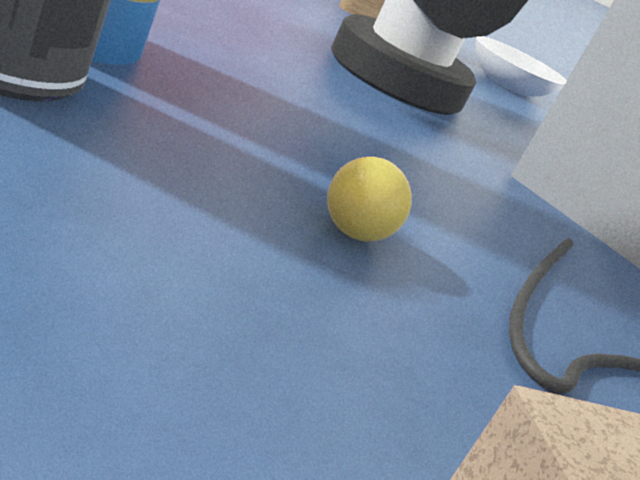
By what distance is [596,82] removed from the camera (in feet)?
1.937

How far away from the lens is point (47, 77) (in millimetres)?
388

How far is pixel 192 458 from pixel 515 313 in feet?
0.713

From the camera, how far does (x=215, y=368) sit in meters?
0.281

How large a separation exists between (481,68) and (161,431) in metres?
0.827

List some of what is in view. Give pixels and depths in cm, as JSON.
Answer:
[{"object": "bowl", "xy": [513, 73], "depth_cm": 90.6}]

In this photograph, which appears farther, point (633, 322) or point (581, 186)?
point (581, 186)

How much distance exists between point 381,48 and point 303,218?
311 mm

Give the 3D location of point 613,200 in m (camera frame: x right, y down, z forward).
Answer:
(0.212, -0.029, 0.587)

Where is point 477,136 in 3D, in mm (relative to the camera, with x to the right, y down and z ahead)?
(136, -89, 701)

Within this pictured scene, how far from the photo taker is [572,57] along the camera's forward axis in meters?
1.467

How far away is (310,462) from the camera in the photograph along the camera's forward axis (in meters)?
0.260

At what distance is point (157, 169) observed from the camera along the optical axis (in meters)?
0.392

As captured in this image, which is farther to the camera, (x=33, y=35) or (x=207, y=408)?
(x=33, y=35)

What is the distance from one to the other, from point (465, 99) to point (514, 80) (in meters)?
0.216

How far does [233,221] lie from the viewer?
0.379 metres

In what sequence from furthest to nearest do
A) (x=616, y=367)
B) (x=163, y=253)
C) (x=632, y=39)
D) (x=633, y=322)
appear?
(x=632, y=39), (x=633, y=322), (x=616, y=367), (x=163, y=253)

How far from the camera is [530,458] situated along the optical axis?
23.4 cm
